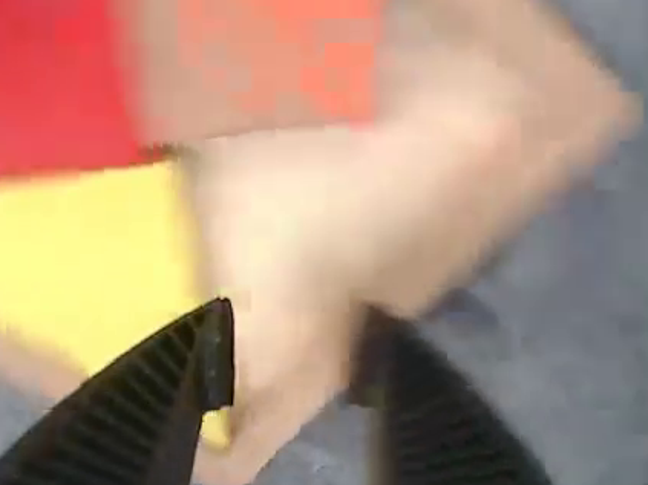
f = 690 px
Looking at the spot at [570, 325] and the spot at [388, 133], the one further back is the spot at [570, 325].
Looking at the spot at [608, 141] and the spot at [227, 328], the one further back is the spot at [608, 141].
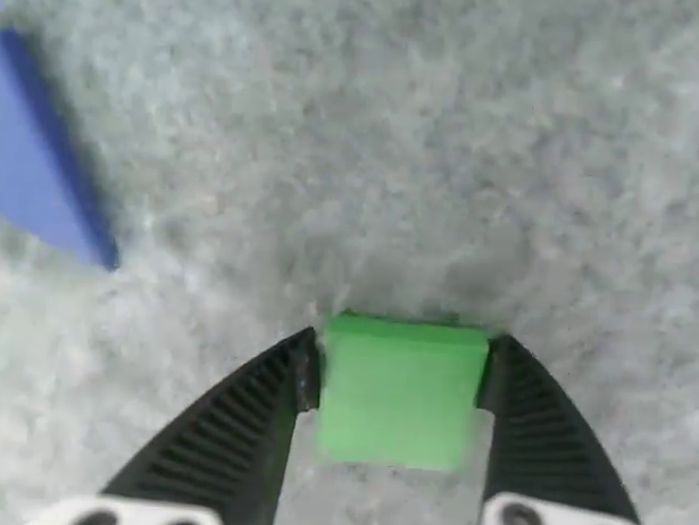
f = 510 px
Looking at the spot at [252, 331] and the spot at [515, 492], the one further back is the spot at [252, 331].
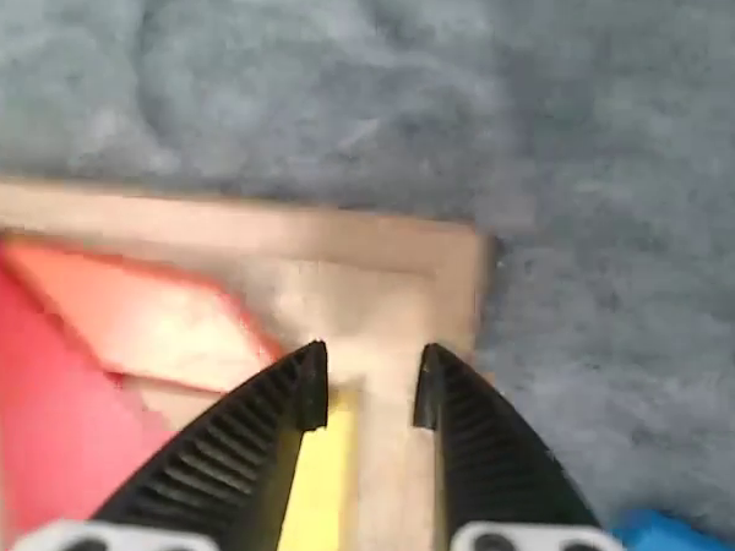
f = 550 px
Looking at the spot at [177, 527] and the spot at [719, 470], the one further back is the spot at [719, 470].
